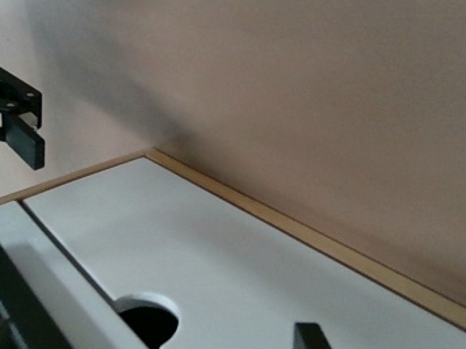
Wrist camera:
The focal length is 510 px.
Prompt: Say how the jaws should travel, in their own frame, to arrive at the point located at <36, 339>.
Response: left by 41 millimetres, down by 4 millimetres, forward by 6 millimetres

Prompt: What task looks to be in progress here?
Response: No clear task is visible; nothing is being held or moved as far as I can see.

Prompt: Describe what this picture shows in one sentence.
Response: A close, tilted view of a white panelled surface with a round cutout and wood-coloured edging against a plain pinkish-beige wall, with dark gripper-like parts at the frame edges.

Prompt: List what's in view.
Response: White panels with a dark gap between them, a round cutout, wood-coloured edging, a plain wall and some dark parts at the frame edges.

